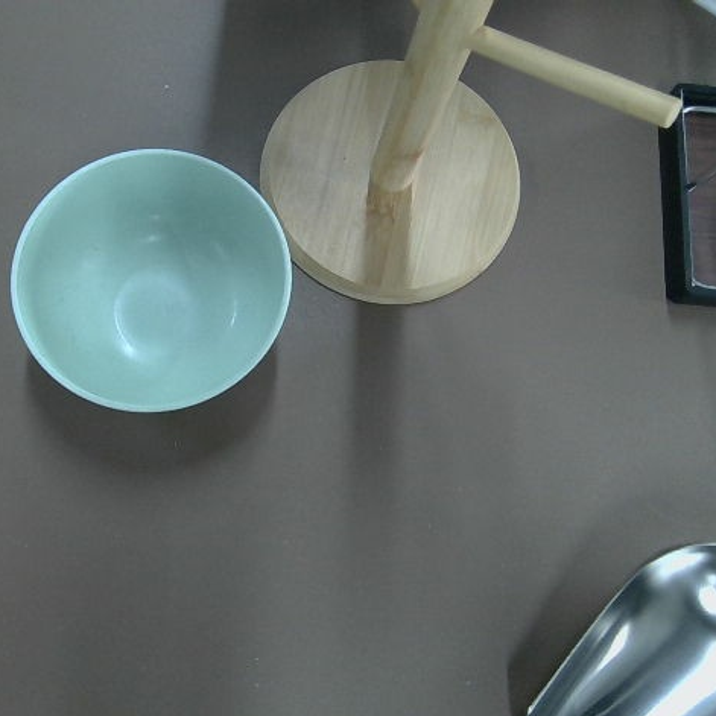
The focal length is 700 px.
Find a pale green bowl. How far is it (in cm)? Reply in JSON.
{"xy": [151, 281], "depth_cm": 38.3}
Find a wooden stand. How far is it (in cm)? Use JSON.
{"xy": [397, 190], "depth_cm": 39.8}
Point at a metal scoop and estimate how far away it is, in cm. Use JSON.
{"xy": [654, 646], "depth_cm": 33.2}
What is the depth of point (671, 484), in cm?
37.4
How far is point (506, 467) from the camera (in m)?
0.375
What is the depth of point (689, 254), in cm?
39.4
